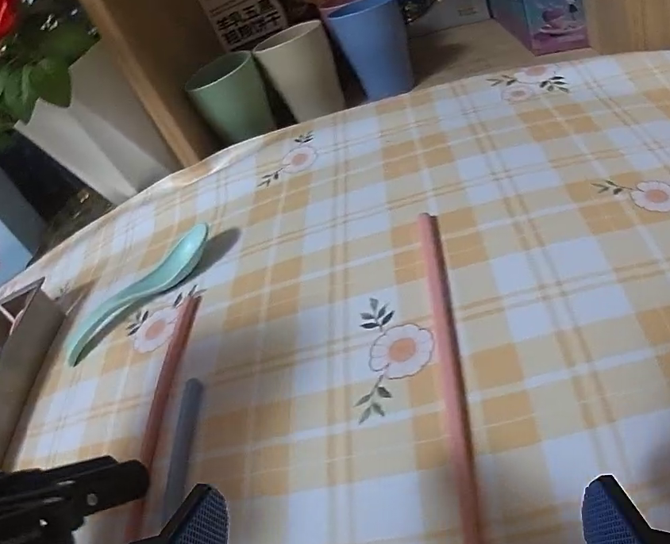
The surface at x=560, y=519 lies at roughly 5in from the camera.
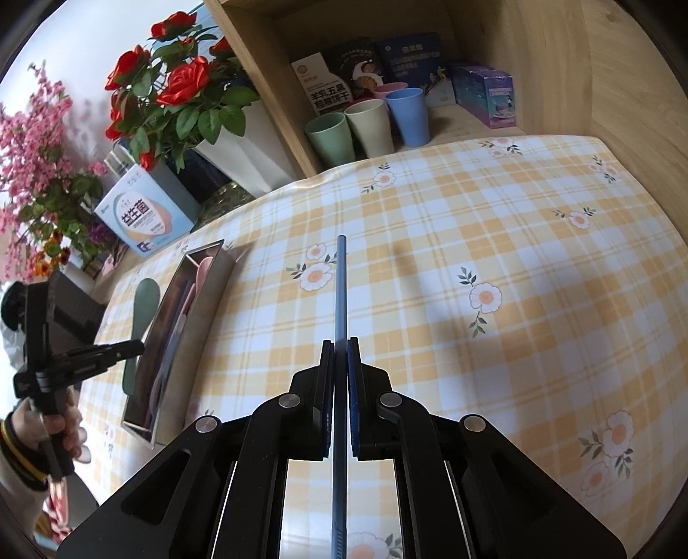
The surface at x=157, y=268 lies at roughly 19in from the camera.
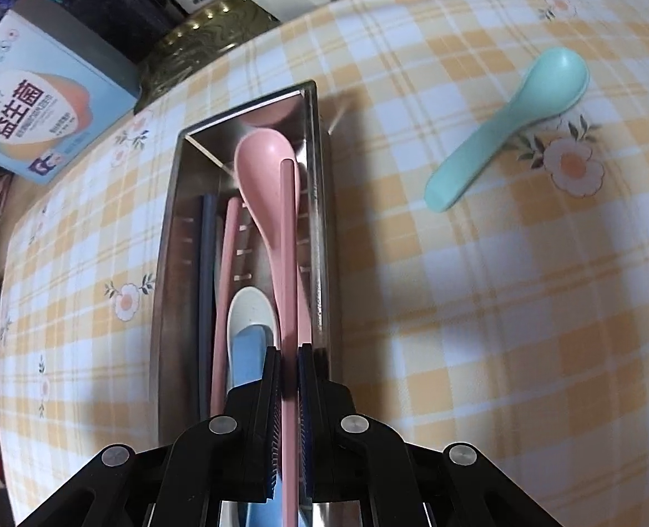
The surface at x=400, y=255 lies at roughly 7in from the camera.
